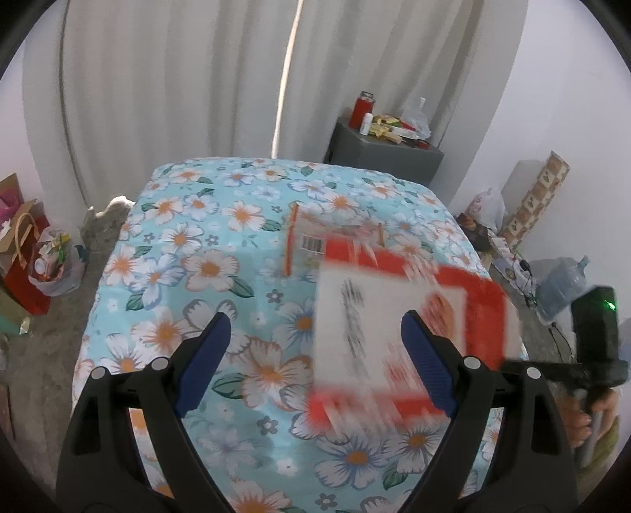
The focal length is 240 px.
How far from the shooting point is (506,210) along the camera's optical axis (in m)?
1.285

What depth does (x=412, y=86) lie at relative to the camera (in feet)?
3.397

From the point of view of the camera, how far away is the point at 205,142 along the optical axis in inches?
36.41

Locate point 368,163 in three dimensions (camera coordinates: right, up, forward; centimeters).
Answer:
(22.4, 38.5, 99.4)

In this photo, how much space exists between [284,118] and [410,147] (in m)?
0.594

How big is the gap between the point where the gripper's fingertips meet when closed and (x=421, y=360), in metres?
0.063

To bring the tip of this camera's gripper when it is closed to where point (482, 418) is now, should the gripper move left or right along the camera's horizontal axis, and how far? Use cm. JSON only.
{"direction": "right", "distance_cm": 4.6}

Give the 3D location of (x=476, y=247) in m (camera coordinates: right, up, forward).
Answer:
(0.913, 0.025, 1.181)

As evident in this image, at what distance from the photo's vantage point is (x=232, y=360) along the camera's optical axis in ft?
0.635

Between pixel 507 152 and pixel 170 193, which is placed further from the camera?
pixel 507 152

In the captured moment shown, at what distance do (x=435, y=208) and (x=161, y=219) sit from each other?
51.7 cm

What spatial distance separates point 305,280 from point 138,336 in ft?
0.638

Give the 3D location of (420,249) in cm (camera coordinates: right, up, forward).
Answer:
(16.1, 0.4, 35.8)

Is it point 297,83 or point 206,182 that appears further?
point 297,83

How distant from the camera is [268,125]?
95.0cm

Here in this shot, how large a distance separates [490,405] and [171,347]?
9.31 inches

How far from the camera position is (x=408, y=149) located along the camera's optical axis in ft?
3.284

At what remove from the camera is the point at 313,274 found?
0.929 ft

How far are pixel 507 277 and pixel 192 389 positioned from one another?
1587mm

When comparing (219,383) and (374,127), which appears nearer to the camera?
(219,383)

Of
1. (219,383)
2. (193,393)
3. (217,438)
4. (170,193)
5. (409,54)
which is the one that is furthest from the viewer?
(409,54)

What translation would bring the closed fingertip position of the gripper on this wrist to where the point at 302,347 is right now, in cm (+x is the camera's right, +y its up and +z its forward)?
(-1.4, -5.6, 8.8)

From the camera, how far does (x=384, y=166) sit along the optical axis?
103.1 cm

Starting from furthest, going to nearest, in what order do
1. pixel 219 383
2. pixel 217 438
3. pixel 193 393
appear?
pixel 219 383, pixel 217 438, pixel 193 393

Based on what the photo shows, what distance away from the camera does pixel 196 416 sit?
0.490 feet

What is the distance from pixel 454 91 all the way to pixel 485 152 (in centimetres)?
41.9

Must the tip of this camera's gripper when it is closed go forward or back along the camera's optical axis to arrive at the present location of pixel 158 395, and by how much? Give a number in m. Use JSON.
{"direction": "back", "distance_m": 0.080}
